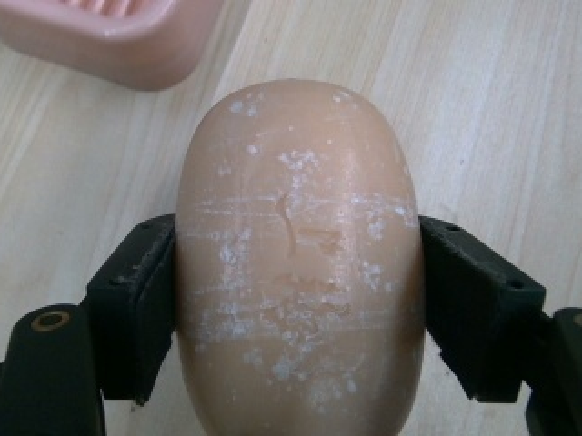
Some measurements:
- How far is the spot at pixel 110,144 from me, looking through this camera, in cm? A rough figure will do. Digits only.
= 14
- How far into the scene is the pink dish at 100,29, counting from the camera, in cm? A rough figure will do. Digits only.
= 11
